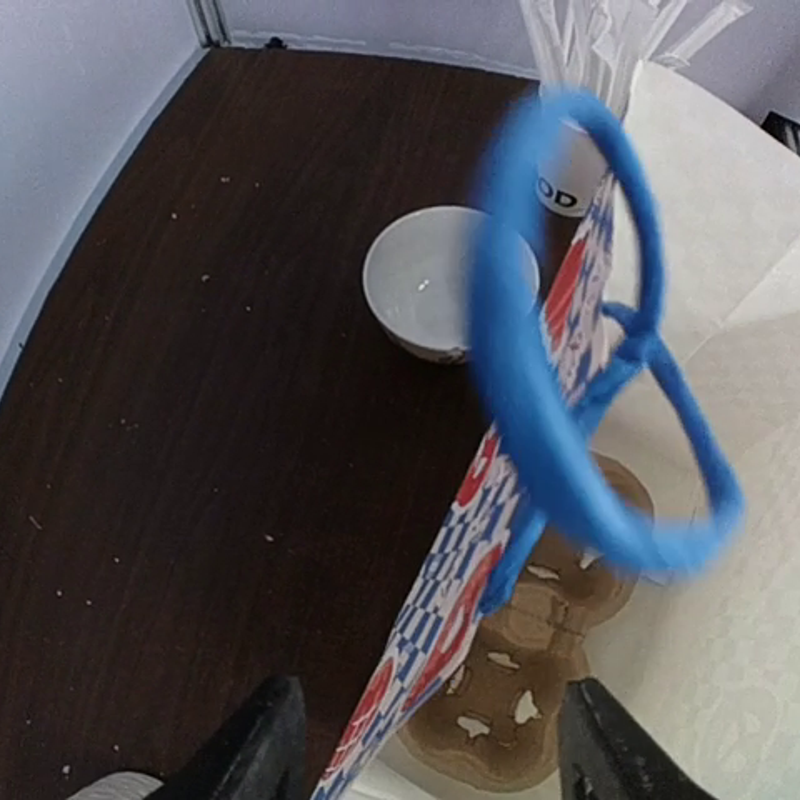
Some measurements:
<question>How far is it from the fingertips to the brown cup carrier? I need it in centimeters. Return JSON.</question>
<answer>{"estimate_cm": 26.1}</answer>
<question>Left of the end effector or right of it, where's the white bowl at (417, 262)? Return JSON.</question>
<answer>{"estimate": "left"}</answer>
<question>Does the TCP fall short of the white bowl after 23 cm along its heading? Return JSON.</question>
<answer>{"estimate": true}</answer>
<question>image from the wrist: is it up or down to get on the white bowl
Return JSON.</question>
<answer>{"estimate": "up"}</answer>
